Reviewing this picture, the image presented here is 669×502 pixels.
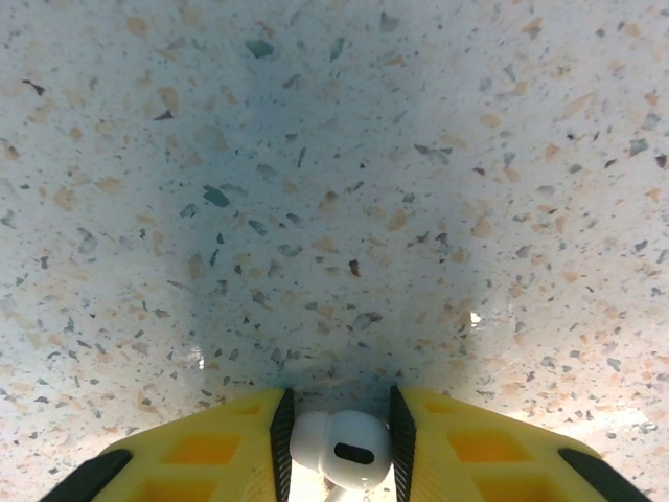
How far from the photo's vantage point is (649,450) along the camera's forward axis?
3.88 inches

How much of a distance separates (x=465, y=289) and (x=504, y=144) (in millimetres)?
29

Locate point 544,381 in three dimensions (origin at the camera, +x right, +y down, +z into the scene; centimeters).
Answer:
(4.7, 2.8, 9.1)

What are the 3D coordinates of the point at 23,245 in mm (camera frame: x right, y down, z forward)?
(-60, -2, 78)

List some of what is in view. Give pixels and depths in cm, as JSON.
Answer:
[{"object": "white earbud", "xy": [340, 447], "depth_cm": 8.1}]

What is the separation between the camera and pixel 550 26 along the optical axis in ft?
0.217

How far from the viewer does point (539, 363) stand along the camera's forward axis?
0.089 metres

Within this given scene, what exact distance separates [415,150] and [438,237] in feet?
0.057

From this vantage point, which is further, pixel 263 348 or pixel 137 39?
pixel 263 348

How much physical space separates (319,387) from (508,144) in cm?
6.2

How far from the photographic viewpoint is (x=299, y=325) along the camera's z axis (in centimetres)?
8.5

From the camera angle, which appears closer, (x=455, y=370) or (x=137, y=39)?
(x=137, y=39)

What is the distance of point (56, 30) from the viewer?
2.56 inches

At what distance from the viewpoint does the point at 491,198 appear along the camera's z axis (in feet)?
0.249

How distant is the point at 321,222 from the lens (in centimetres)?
7.7

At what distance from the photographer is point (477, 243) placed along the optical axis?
7.9 centimetres

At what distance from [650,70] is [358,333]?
70 mm
